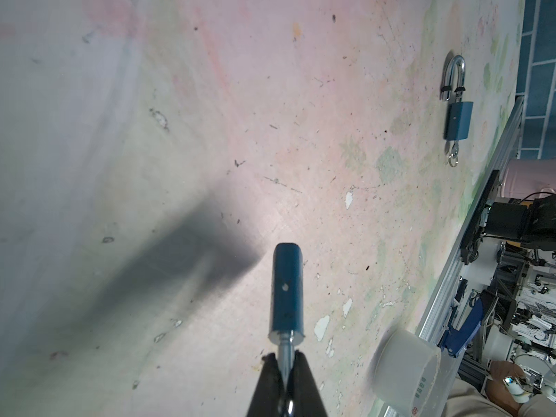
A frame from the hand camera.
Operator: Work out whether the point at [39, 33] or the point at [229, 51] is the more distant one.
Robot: The point at [229, 51]
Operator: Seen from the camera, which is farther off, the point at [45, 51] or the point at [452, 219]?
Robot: The point at [452, 219]
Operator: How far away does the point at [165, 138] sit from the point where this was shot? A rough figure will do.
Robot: Approx. 10 centimeters
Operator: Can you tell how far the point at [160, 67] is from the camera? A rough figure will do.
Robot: Approx. 9 centimeters
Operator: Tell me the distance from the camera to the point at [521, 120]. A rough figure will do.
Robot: Approx. 58 centimeters
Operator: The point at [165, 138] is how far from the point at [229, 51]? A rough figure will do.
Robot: Approx. 5 centimeters
